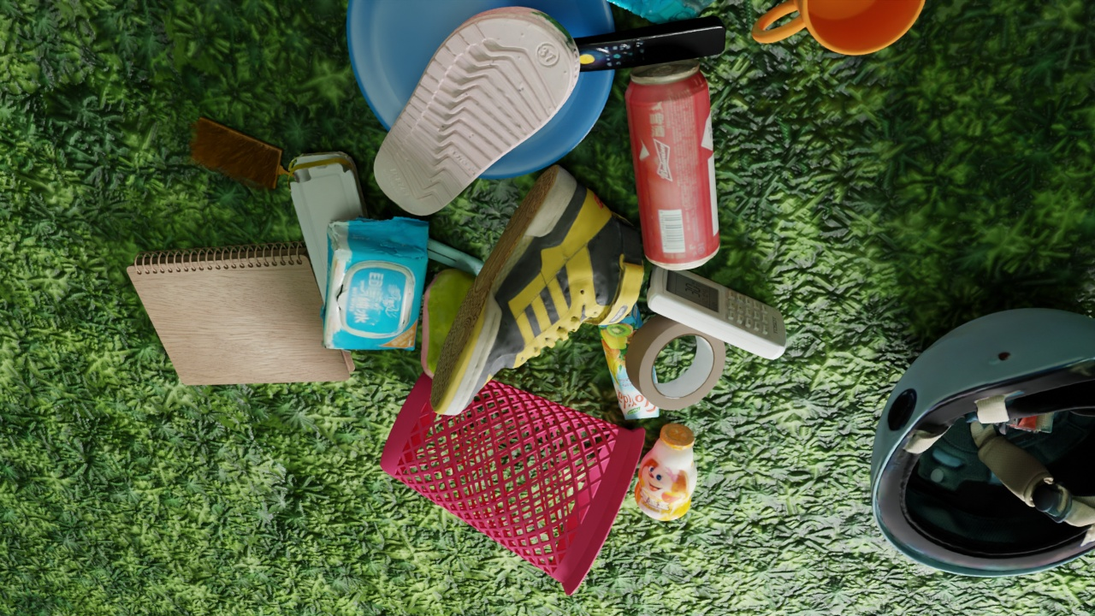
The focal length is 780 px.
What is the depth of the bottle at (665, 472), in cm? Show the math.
Edge pixels: (676, 423), (659, 520)
Real span ≈ 10.6 cm
Span in pixels = √((676 - 659)² + (520 - 423)²) = 98 px
Distance from the camera = focal length · real span / span in pixels = 780 · 10.6 / 98 = 84.4 cm
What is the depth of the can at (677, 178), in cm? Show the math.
Edge pixels: (663, 63), (688, 269)
Real span ≈ 17.4 cm
Span in pixels = √((688 - 663)² + (269 - 63)²) = 208 px
Distance from the camera = focal length · real span / span in pixels = 780 · 17.4 / 208 = 65.2 cm
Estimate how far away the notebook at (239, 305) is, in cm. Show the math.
Edge pixels: (127, 268), (353, 370)
Real span ≈ 26.8 cm
Span in pixels = √((353 - 127)² + (370 - 268)²) = 248 px
Distance from the camera = focal length · real span / span in pixels = 780 · 26.8 / 248 = 84.3 cm
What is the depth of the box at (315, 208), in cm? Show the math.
Edge pixels: (295, 159), (323, 303)
Real span ≈ 14.5 cm
Span in pixels = √((323 - 295)² + (303 - 159)²) = 147 px
Distance from the camera = focal length · real span / span in pixels = 780 · 14.5 / 147 = 76.9 cm
